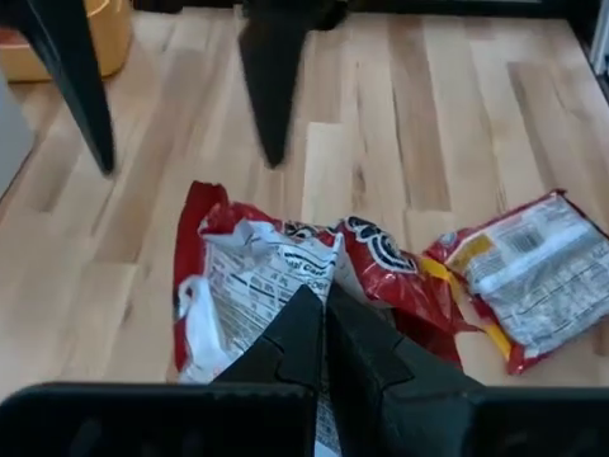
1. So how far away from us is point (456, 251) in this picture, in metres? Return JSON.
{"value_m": 0.323}
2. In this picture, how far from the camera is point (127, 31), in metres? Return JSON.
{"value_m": 0.469}
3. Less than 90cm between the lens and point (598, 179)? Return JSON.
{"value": true}
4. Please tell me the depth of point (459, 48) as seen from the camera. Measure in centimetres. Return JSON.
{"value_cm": 49.7}
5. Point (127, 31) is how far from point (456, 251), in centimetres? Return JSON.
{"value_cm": 43.3}
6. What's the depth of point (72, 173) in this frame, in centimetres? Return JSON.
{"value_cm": 38.4}
